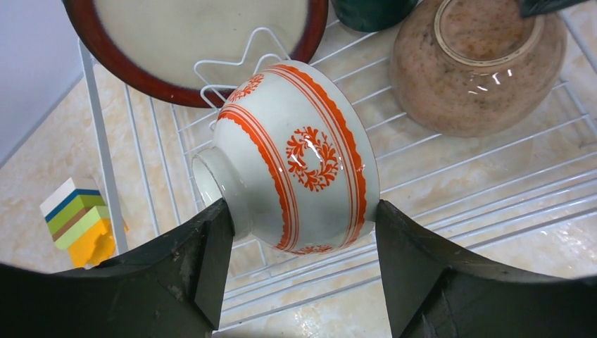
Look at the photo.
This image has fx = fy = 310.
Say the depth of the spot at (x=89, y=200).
389 mm

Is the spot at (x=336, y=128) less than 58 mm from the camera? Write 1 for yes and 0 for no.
0

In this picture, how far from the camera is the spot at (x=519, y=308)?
49 mm

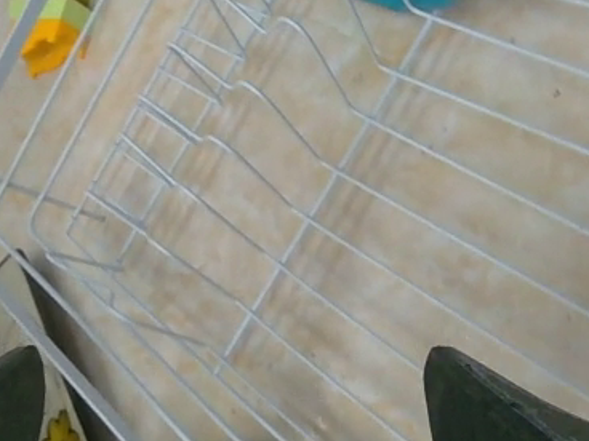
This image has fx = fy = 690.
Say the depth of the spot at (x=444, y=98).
378 mm

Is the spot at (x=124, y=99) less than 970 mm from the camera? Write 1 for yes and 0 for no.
1

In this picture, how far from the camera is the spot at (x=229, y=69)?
464 mm

